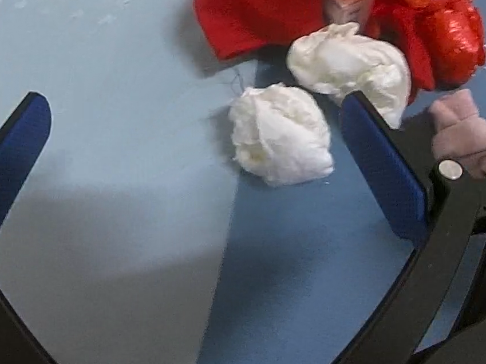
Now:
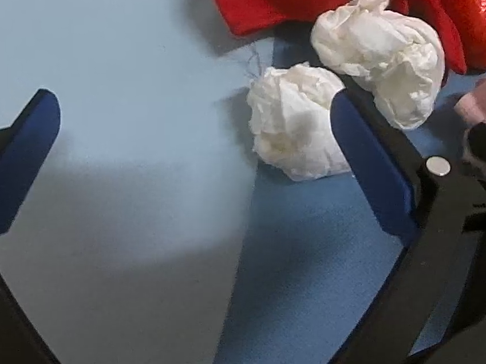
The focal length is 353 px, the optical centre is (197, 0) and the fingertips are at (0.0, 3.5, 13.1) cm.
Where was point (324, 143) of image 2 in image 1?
[293, 153]
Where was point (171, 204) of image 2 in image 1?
[155, 213]
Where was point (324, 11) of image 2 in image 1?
[299, 36]
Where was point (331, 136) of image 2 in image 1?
[301, 146]
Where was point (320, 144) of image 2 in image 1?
[290, 154]
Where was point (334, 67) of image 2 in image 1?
[308, 86]
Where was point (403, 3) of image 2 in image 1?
[375, 26]
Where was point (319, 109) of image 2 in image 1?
[290, 123]
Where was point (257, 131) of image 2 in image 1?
[238, 143]
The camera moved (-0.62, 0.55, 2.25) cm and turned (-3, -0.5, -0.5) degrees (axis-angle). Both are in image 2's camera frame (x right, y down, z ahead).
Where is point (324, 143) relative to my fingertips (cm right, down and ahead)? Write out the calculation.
In image 1: (293, 153)
Lens distortion: too large to triangulate
Estimated depth ≈ 13.1 cm
Right of the camera ≈ 5.3 cm
Down from the camera ≈ 5.9 cm
From the fingertips = (right, down, depth) - fingertips = (5.3, 5.9, 13.1) - (0.0, 3.5, 13.1) = (5.3, 2.4, 0.0) cm
Between the fingers? no
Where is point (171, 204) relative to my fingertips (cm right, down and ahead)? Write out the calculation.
In image 1: (155, 213)
Lens distortion: too large to triangulate
Estimated depth ≈ 14.3 cm
Right of the camera ≈ -1.2 cm
Down from the camera ≈ 9.4 cm
From the fingertips = (right, down, depth) - fingertips = (-1.2, 9.4, 14.3) - (0.0, 3.5, 13.1) = (-1.2, 5.9, 1.2) cm
Between the fingers? no
